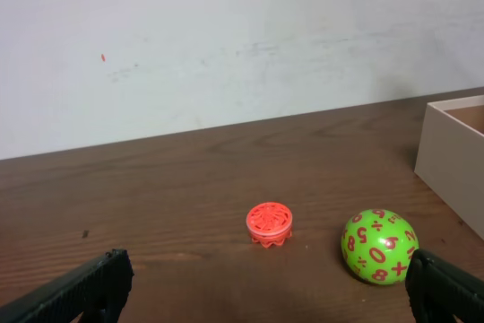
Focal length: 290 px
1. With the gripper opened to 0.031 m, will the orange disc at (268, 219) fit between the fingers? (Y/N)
N
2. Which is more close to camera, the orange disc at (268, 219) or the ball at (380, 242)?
Looks like the ball.
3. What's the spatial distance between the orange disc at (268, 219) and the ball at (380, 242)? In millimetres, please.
The distance is about 125 mm.
